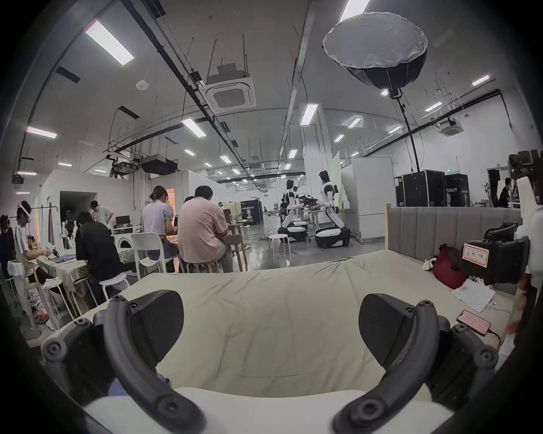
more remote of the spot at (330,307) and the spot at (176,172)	The spot at (176,172)
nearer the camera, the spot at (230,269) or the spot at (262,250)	The spot at (230,269)
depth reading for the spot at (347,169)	3.2 meters
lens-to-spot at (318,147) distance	5.5 meters
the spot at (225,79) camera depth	2.1 meters
